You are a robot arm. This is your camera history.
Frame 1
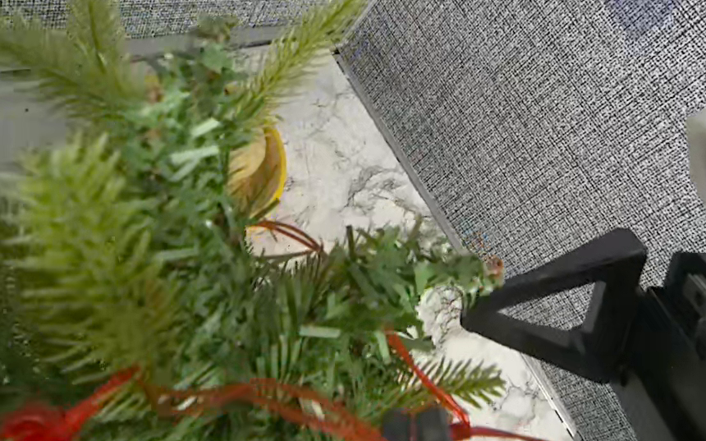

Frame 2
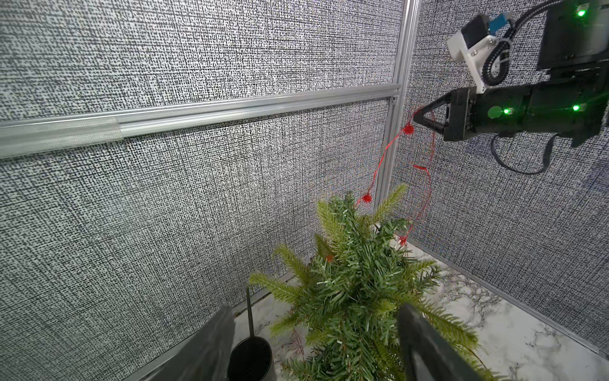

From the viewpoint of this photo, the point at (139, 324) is 45.2 cm away.
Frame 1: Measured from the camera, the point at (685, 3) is 53.1 cm away.
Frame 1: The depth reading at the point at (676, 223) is 61.5 cm.
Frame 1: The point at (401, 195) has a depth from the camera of 71.8 cm.
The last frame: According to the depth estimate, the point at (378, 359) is 23.4 cm from the camera.
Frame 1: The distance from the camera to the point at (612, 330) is 22.9 cm.
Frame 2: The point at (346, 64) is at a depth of 54.9 cm.
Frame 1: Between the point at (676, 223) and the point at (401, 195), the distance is 32.7 cm.
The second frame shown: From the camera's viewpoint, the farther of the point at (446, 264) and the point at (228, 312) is the point at (446, 264).
